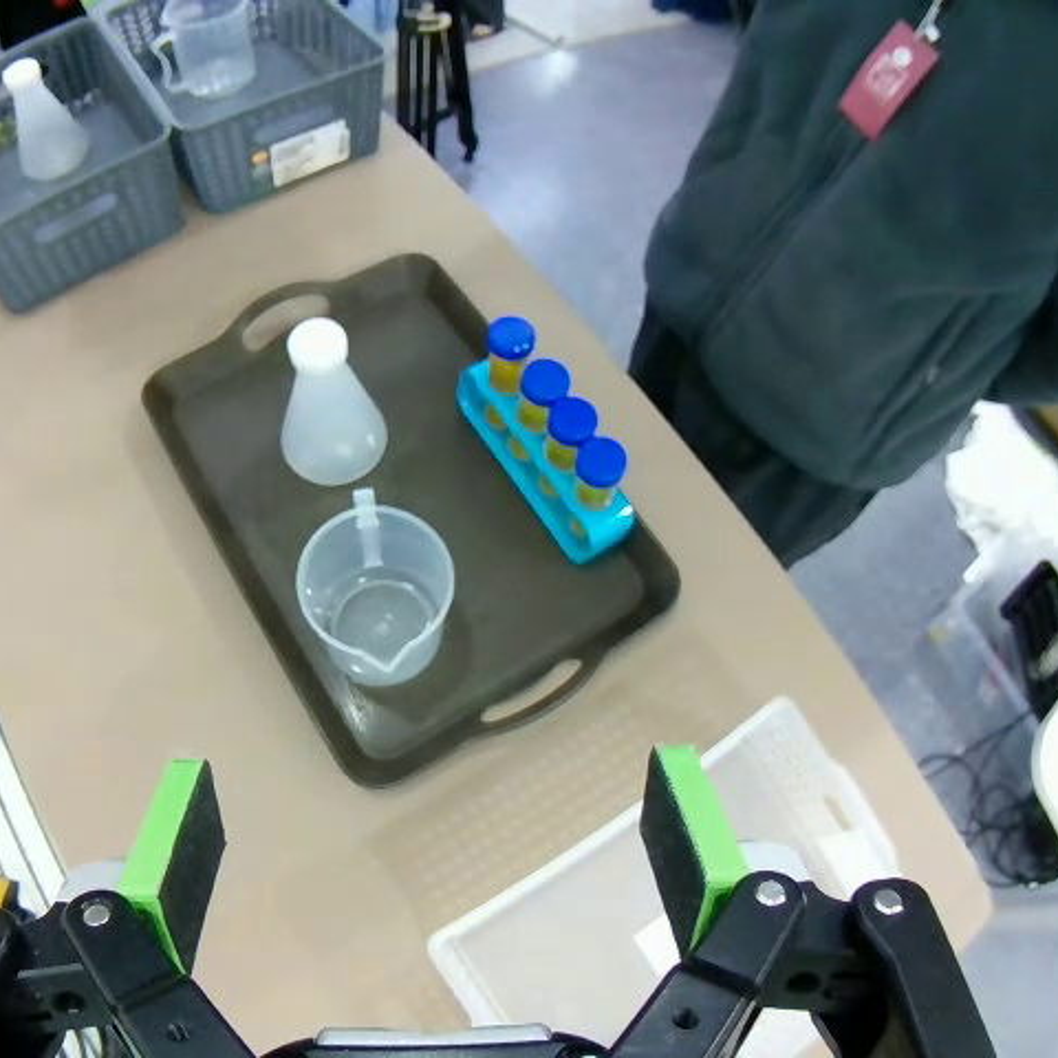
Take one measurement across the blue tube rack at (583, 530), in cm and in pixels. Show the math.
Real size ≈ 17.4 cm
Edges: (476, 365), (612, 546)
Size in the image = √((612 - 476)² + (546 - 365)²) = 226 px
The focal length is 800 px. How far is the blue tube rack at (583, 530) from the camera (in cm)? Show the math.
Depth = focal length × real size / size in the image = 800 × 17.4 / 226 = 61.6 cm
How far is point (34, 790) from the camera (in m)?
0.542
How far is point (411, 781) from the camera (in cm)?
55.0
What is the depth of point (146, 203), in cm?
67.8
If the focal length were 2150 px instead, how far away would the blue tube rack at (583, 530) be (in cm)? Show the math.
Depth = focal length × real size / size in the image = 2150 × 17.4 / 226 = 165.5 cm
